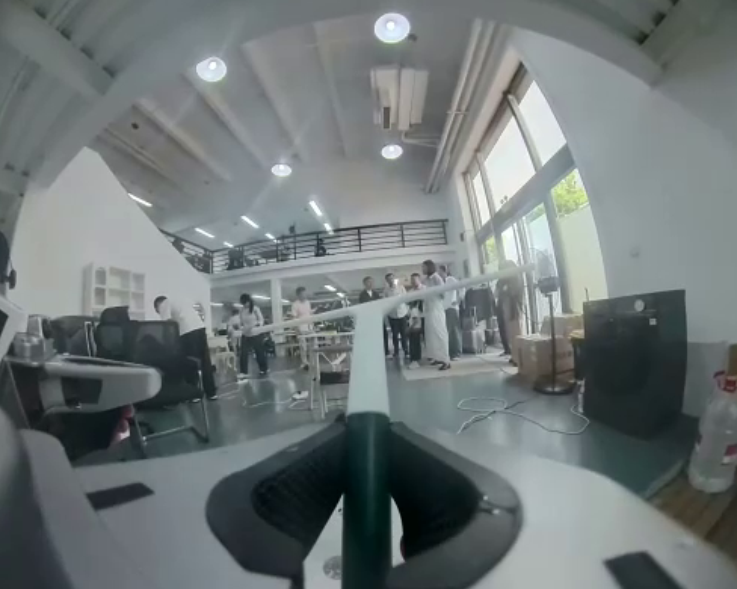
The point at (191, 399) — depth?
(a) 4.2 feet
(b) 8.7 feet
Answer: (a)
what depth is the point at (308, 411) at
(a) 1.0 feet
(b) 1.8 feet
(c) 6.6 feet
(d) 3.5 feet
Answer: (c)
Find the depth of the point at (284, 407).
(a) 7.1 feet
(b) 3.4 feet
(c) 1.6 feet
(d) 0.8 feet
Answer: (a)
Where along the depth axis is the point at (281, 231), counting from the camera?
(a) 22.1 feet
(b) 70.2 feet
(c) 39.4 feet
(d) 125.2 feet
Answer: (a)
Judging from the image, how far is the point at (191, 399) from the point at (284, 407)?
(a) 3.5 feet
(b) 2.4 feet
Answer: (a)
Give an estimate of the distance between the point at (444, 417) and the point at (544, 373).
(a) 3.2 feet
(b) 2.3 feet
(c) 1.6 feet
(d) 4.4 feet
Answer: (d)
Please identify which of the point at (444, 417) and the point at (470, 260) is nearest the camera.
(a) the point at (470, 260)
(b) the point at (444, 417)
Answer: (b)
